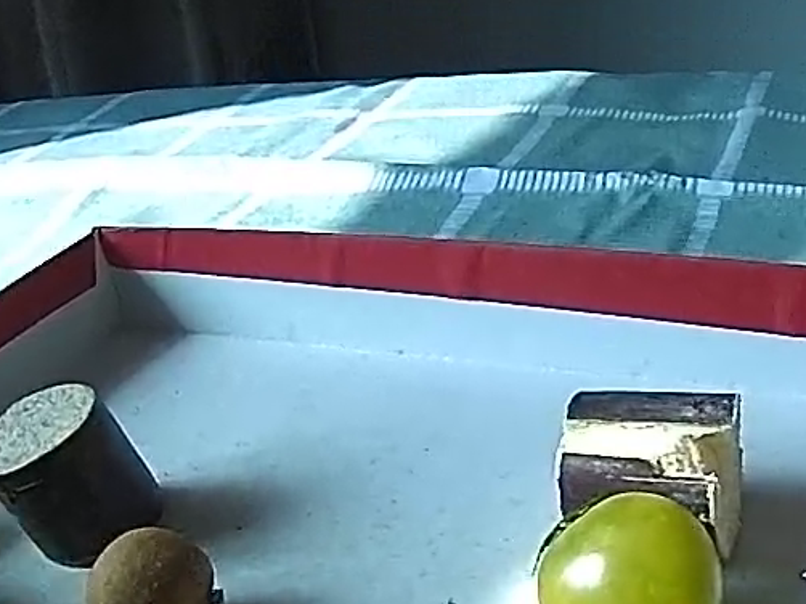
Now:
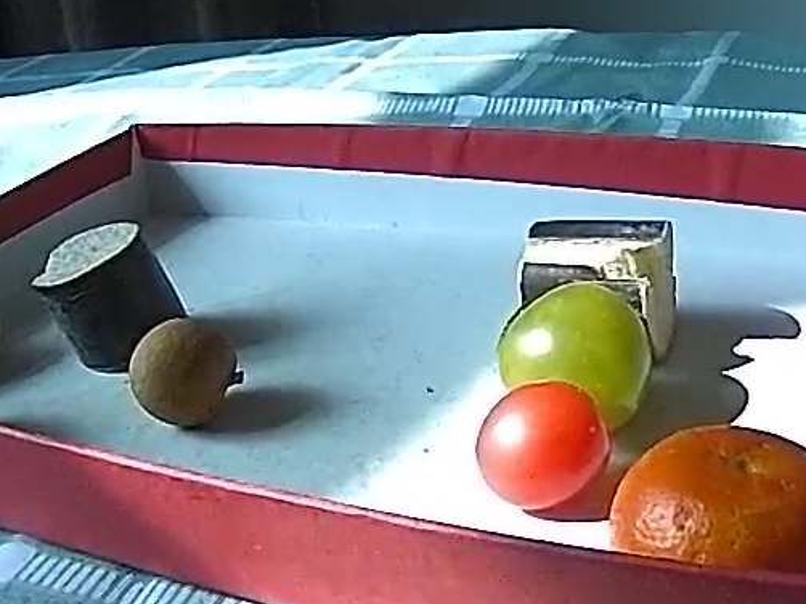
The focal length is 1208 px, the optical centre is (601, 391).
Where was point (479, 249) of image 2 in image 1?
[501, 392]
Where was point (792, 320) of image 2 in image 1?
out of view
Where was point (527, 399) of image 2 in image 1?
out of view
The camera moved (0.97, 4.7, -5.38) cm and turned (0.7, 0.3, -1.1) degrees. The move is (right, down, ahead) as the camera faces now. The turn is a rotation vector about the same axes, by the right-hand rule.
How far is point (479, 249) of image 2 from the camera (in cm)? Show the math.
Match in image 1: (501, 392)
Lens distortion: small
With the camera's turn undone = (501, 392) rotated by (-0.7, -0.3, 1.1) degrees = (494, 405)
Shift in y = 405 - 249 = 156 px
Pixels from centre = 405 - 391 = 14 px
Depth = (focal length * move down - pixels from centre * move ahead) / shift = (1208 * 4.7 - 14 * (-5.38)) / 156 = (5677.6 - (-75.32)) / 156 = 5752.92 / 156 = 36.9 cm
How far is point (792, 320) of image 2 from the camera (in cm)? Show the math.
Match in image 1: out of view, so can't triangulate
Depth by eye: about 31.9 cm
